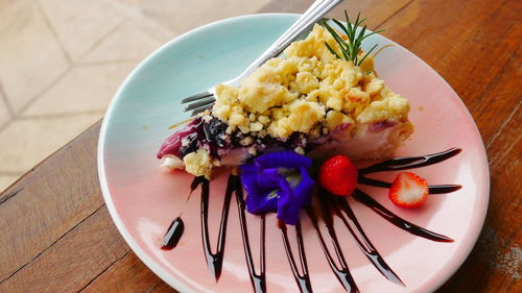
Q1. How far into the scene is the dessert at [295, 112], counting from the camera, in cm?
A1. The distance between the lens and the dessert at [295, 112] is 35.0cm.

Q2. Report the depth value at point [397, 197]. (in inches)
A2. In this image, the depth of point [397, 197] is roughly 13.8in.

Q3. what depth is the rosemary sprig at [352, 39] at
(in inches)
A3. In camera coordinates, the rosemary sprig at [352, 39] has a depth of 14.2in.

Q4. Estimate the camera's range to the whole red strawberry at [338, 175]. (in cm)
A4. The range from the camera to the whole red strawberry at [338, 175] is 35.0cm.

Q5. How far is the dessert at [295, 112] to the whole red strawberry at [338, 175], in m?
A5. The 3D distance between the dessert at [295, 112] and the whole red strawberry at [338, 175] comes to 0.039m.

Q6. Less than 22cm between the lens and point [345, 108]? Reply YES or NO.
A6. NO

